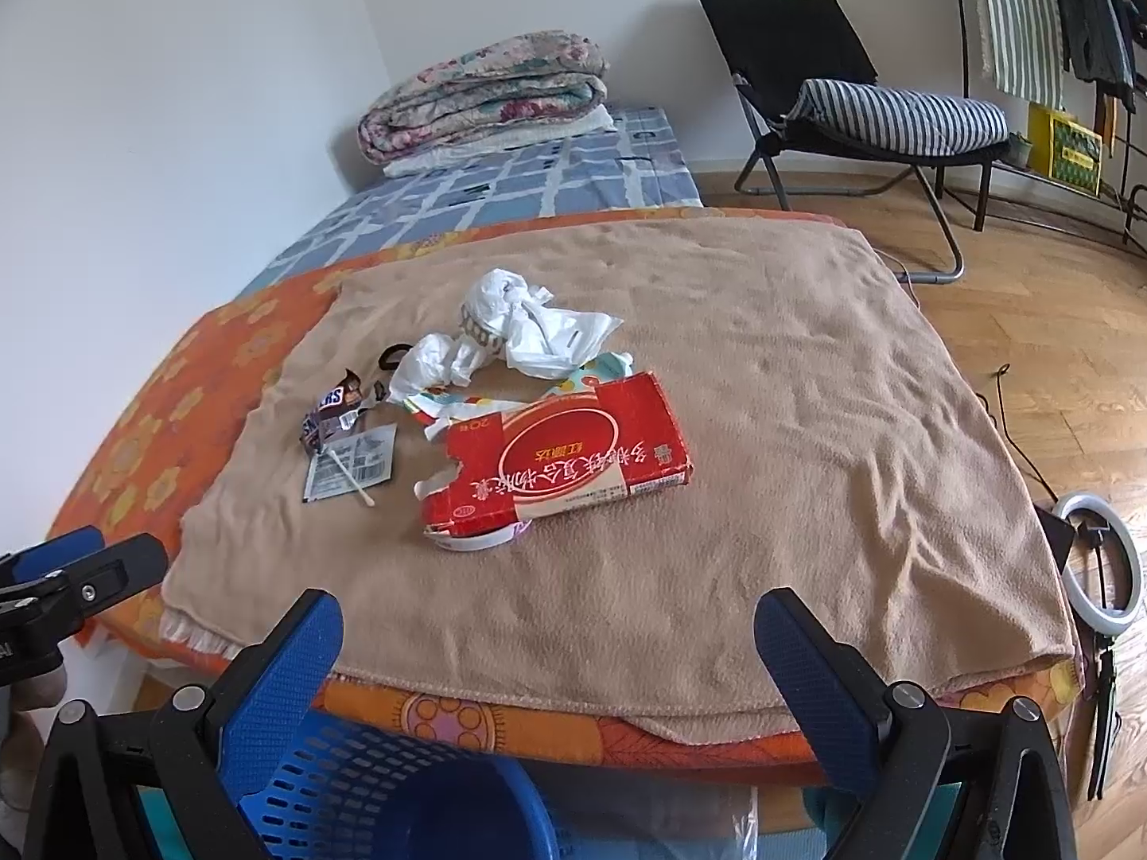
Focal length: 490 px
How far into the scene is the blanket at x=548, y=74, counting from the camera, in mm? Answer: Relative to the camera, the blanket at x=548, y=74 sits at a depth of 1023 mm.
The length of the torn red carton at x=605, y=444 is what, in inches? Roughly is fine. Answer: Measured along its longest side, the torn red carton at x=605, y=444 is about 6 in.
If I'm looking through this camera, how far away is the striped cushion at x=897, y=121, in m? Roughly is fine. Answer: From the viewpoint of this photo, the striped cushion at x=897, y=121 is 0.60 m away.
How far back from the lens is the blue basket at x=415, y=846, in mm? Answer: In camera coordinates, the blue basket at x=415, y=846 has a depth of 388 mm.
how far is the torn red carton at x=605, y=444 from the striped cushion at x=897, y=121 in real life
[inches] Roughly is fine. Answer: The actual distance between the striped cushion at x=897, y=121 and the torn red carton at x=605, y=444 is close to 37 in.
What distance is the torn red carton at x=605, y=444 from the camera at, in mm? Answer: The distance between the lens and the torn red carton at x=605, y=444 is 273 mm.
